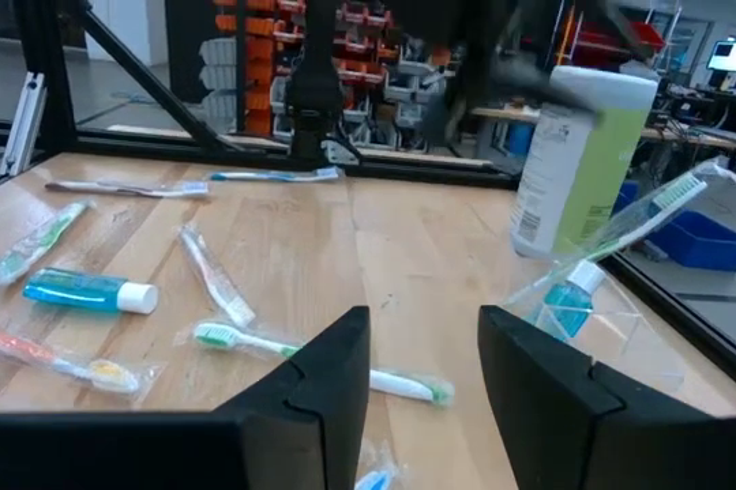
The horizontal offset in the image from the tool tip to the blue bottle at column 56, row 286 is 26 cm to the left.
